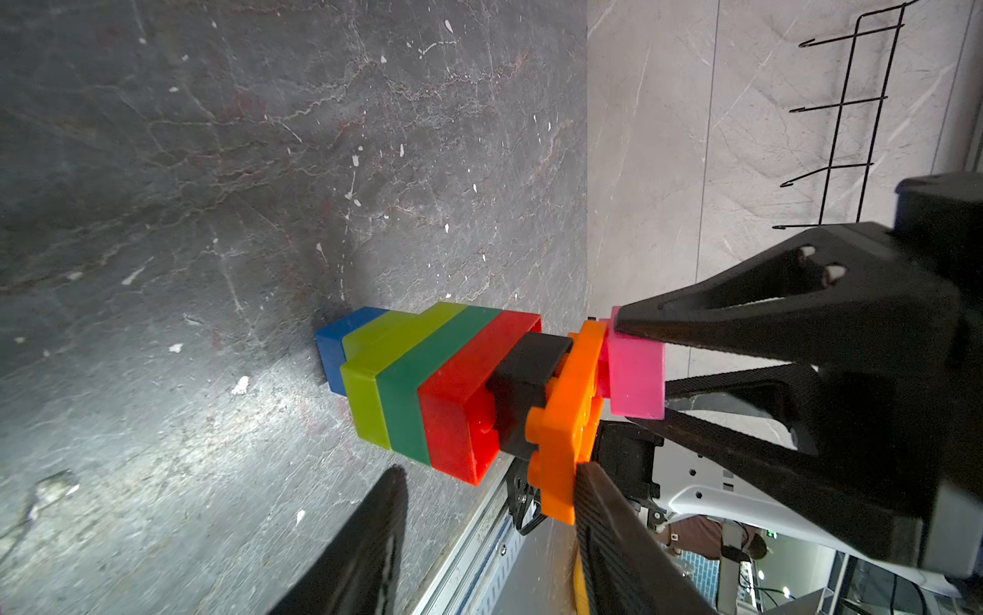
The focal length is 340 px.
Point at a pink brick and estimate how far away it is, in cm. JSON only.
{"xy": [635, 378], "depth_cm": 12.6}
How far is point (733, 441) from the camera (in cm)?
11.5
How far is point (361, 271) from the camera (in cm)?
18.8
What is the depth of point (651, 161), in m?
0.591
